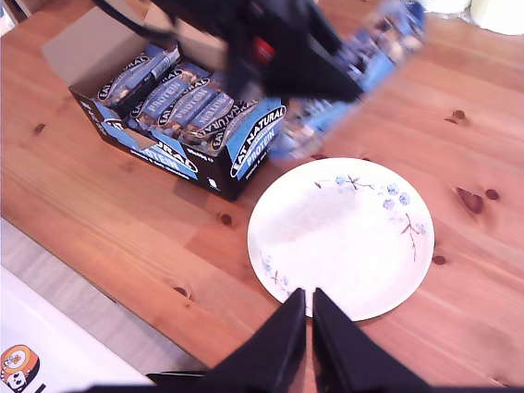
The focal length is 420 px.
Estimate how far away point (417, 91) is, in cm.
58.7
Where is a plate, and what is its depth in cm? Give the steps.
Location: (342, 227)
Edges: (248, 228), (432, 247)
Span in pixels = sqrt((432 - 248)**2 + (247 - 228)**2) = 185 px
Physical span ~ 19.2 cm
Distance = focal length * physical span / span in pixels = 420 * 19.2 / 185 = 43.6 cm
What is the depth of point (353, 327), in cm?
10.2
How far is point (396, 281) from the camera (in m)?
0.42
